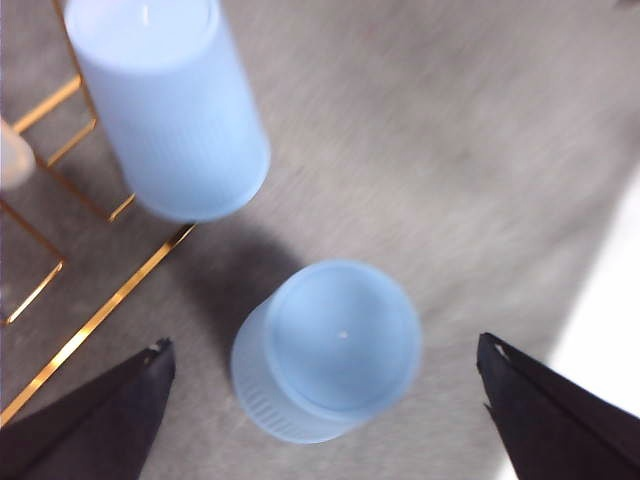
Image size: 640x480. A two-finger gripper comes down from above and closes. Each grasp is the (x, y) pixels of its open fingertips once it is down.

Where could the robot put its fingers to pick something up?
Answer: [[274, 267], [385, 433]]

